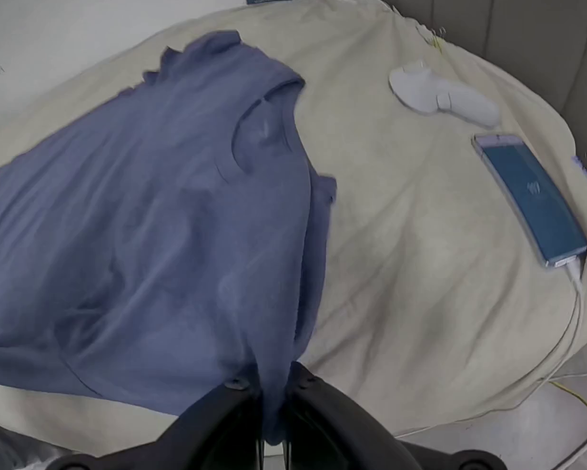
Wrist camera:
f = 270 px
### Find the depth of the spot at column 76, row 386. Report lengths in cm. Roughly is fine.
15cm

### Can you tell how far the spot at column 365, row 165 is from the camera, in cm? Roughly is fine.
22cm

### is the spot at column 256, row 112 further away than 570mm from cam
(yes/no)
No

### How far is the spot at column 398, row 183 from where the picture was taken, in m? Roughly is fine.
0.21m

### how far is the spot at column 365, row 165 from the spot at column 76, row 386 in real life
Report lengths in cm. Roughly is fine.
31cm

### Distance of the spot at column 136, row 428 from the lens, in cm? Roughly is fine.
14cm

